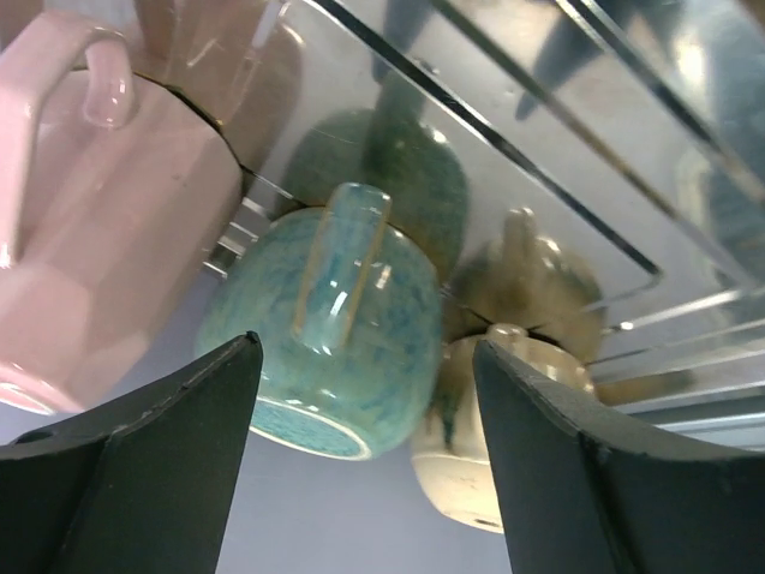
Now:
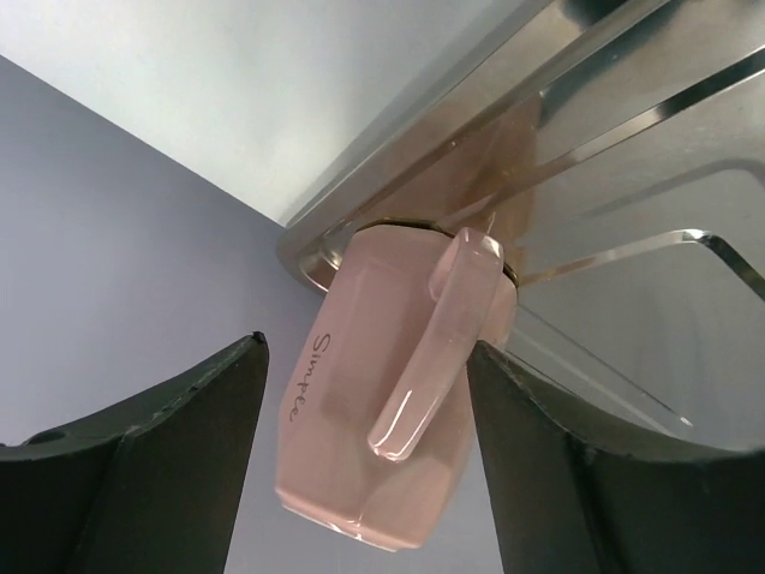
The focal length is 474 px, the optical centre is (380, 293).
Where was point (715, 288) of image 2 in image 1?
[355, 70]
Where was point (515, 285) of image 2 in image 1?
[206, 125]
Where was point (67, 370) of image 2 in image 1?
out of view
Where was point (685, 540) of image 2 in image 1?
on the gripper
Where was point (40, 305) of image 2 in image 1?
out of view
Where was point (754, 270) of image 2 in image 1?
[363, 25]
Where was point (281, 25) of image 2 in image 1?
out of view
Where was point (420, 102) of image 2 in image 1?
out of view
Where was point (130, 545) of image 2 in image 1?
on the gripper
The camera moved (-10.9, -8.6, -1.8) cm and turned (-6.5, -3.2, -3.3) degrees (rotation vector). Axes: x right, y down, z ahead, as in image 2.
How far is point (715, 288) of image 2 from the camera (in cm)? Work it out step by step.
Same point in image 1: (355, 70)
Lens distortion: small
With the camera's turn undone = (355, 70) rotated by (6.5, 3.2, 3.3) degrees = (396, 0)
Parallax in x = 396 - 715 = -319 px
Pixels from centre = 396 - 380 = 16 px
Depth = (focal length * move right - pixels from centre * move ahead) / parallax = (474 * (-10.9) - 16 * (-1.8)) / (-319) = (-5166.6 - (-28.8)) / (-319) = -5137.8 / (-319) = 16.1 cm
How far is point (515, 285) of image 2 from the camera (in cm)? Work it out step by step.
Same point in image 1: (206, 125)
Lens distortion: small
With the camera's turn undone = (206, 125) rotated by (6.5, 3.2, 3.3) degrees = (239, 56)
Parallax in x = 239 - 515 = -276 px
Pixels from centre = 239 - 380 = -141 px
Depth = (focal length * move right - pixels from centre * move ahead) / parallax = (474 * (-10.9) - (-141) * (-1.8)) / (-276) = (-5166.6 - 253.8) / (-276) = -5420.4 / (-276) = 19.6 cm
